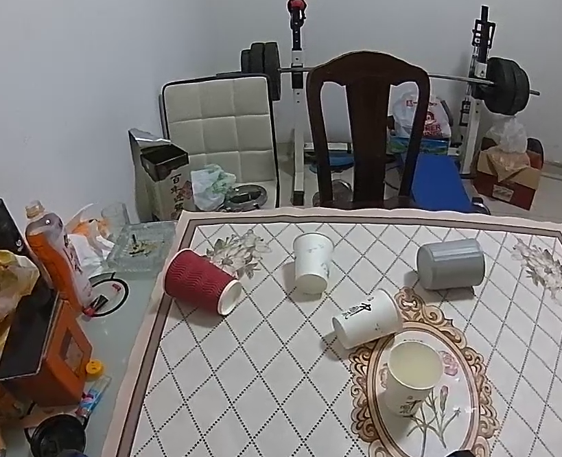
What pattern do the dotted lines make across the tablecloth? The dotted lines cross to make a diamond lattice.
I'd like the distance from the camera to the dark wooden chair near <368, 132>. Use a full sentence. The dark wooden chair near <368, 132> has a depth from the camera of 1.406 m.
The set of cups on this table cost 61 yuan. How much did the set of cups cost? 61 yuan
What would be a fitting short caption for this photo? Cups scattered on a dining table
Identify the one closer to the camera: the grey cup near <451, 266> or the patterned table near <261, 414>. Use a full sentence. Checking the grey cup near <451, 266> against the patterned table near <261, 414>, the one with less depth is the patterned table.
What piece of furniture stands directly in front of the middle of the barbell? A dark wooden chair stands in front of the middle of the barbell.
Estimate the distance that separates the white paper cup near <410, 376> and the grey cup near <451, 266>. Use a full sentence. Measured in 3D, the distance from the white paper cup near <410, 376> to the grey cup near <451, 266> is 0.254 m.
